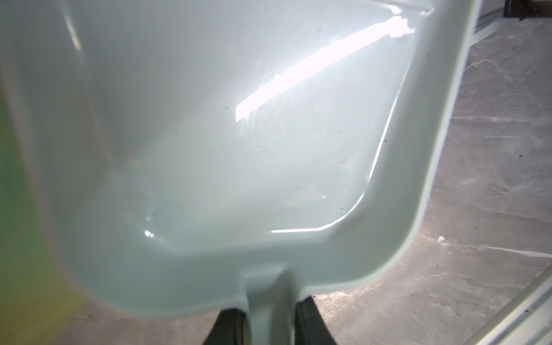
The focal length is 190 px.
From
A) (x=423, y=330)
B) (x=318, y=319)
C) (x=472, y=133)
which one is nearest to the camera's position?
(x=318, y=319)

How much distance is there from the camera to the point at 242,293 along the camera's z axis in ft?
0.266

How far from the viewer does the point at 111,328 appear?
1.055 feet

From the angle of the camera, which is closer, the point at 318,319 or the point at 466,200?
the point at 318,319

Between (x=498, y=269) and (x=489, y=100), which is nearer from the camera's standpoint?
(x=498, y=269)

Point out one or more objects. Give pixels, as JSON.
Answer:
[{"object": "dustpan", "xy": [239, 134]}]

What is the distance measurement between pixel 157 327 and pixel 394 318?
38.1 centimetres

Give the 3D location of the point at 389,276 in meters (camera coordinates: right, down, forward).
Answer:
(0.192, 0.161, 0.309)

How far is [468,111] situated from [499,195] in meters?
0.138

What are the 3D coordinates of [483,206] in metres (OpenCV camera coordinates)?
(0.350, 0.057, 0.315)

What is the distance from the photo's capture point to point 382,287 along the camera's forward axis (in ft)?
1.008

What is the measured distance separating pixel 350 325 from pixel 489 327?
0.675 ft

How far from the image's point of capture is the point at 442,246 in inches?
12.22

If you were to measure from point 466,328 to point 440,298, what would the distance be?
0.164ft

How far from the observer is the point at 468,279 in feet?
0.991

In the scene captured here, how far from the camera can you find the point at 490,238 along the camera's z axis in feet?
1.012

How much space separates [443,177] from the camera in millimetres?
325

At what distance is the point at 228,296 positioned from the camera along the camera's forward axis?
0.085 metres
